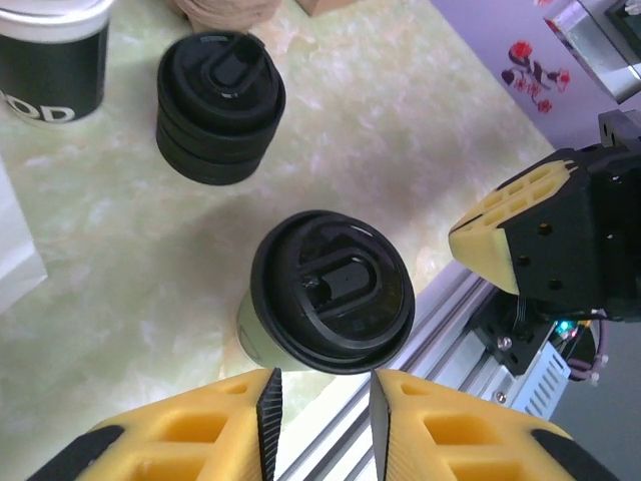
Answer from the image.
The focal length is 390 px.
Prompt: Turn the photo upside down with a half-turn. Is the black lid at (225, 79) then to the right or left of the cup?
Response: Right

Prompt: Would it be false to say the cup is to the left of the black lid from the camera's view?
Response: Yes

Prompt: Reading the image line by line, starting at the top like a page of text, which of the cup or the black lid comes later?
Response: The cup

